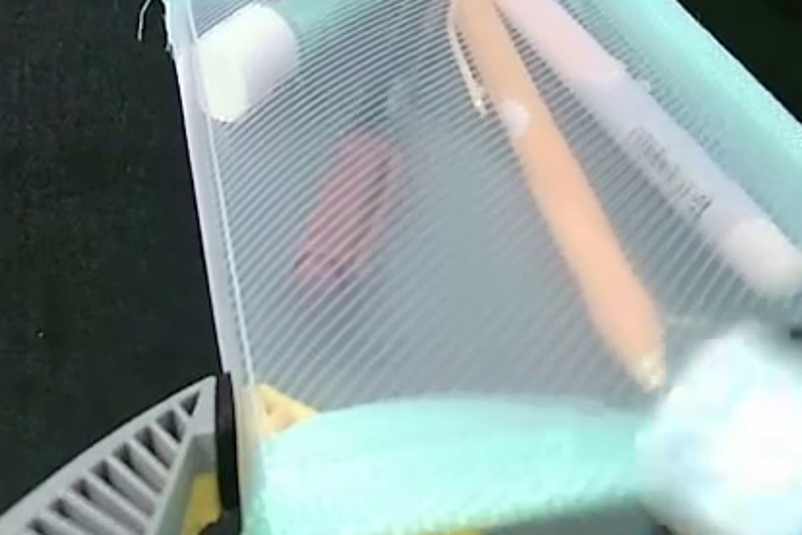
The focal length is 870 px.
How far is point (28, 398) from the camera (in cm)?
24.8
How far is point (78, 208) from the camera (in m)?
0.261
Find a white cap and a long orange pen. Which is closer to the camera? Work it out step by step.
White cap: at (248, 53), depth ≈ 21.7 cm
Long orange pen: at (601, 262), depth ≈ 18.6 cm
Comparison: 18.6 < 21.7
Closer to the camera: long orange pen
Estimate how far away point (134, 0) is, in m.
0.277
